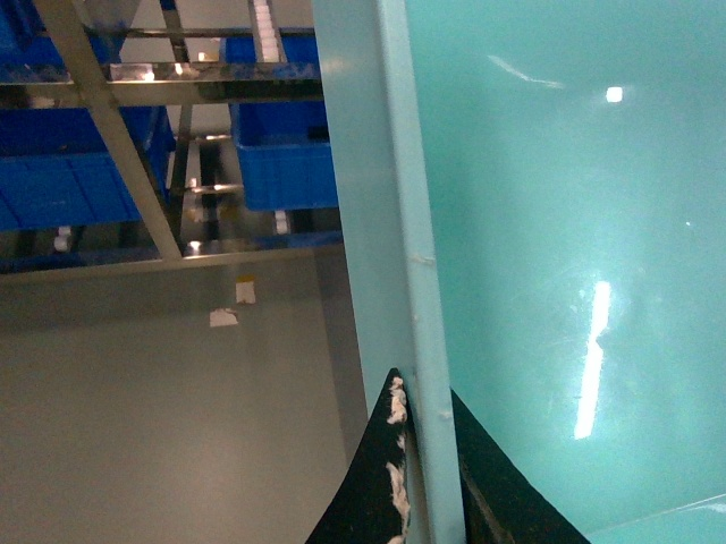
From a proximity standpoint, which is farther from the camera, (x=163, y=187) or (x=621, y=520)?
(x=163, y=187)

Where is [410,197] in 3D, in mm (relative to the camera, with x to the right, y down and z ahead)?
(6, -12, 64)

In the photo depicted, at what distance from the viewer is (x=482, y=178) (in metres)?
0.172

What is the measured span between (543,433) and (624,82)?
14.1 cm

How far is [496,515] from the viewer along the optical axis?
6.2 centimetres

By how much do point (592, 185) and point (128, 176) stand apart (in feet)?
2.343

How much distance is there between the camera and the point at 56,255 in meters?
0.886

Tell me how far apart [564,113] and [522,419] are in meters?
0.118

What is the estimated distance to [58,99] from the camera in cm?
58.1

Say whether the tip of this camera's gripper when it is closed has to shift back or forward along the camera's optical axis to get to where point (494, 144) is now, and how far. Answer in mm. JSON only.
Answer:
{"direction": "forward", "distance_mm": 73}

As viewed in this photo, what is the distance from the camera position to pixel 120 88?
22.84 inches

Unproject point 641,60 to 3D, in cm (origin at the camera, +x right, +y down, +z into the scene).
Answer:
(10.8, -8.8, 18.4)

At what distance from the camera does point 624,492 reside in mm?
182

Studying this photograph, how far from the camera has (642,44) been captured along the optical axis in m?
0.183

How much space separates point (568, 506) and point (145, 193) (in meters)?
0.764

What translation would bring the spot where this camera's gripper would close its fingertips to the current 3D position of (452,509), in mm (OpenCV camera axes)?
(4, 13, -29)

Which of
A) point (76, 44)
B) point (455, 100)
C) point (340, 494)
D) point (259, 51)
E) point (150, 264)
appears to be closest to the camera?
point (340, 494)

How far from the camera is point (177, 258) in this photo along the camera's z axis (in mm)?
900

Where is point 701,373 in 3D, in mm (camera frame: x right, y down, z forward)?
(136, 38, 188)

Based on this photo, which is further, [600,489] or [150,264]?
[150,264]

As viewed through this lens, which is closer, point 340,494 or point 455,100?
point 340,494

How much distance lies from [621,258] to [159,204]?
2.508 feet

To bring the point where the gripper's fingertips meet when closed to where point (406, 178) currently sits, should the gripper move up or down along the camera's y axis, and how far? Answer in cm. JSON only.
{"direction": "up", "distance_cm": 3.7}

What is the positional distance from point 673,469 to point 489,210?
0.130 meters

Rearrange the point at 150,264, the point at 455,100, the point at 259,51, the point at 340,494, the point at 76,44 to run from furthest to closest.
the point at 150,264 → the point at 259,51 → the point at 76,44 → the point at 455,100 → the point at 340,494

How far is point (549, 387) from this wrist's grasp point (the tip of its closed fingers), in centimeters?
9.4

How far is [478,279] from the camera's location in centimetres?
17.0
